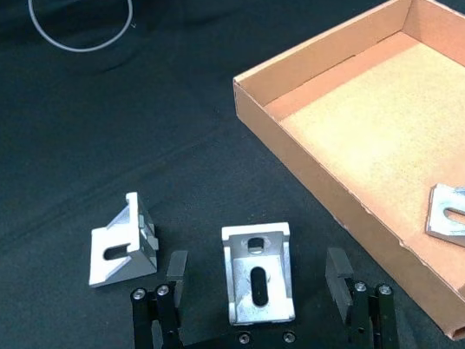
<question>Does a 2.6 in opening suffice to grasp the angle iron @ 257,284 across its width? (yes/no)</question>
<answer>Yes.</answer>
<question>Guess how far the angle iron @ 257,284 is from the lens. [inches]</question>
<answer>Around 7.5 in.</answer>
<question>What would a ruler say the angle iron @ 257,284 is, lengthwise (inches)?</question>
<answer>Around 2.1 in.</answer>
